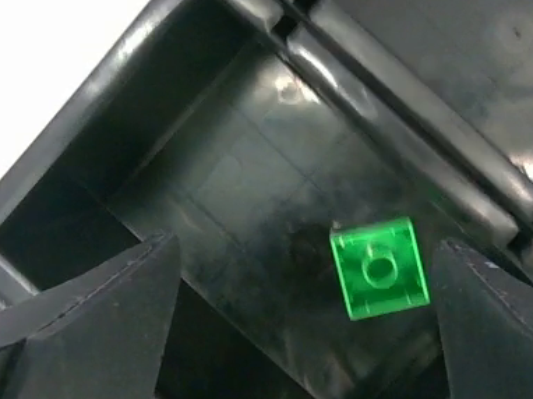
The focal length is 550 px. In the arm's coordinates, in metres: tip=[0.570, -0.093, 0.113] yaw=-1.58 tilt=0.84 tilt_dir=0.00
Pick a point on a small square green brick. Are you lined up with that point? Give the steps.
Small square green brick: pixel (376, 257)
Spot straight below the gripper: (311, 218)
Gap right in the image ~ 0.025 m
Gap up in the image ~ -0.013 m
Image right, in the arm's axes = (cos(yaw), sin(yaw)) = (cos(-1.58), sin(-1.58)) = (-0.009, -1.000)
Image up, in the arm's axes = (-sin(yaw), cos(yaw)) = (1.000, -0.009)
Move = gap right * image right + gap up * image up = 0.025 * (-0.009, -1.000) + (-0.013) * (1.000, -0.009) = (-0.013, -0.025) m
Target = tip + move = (0.570, -0.093) + (-0.013, -0.025) = (0.557, -0.118) m
Distance to move = sqrt((-0.013)**2 + (-0.025)**2) = 0.028 m
Lined up (within 0.02 m)? 0.028 >= 0.02, so no
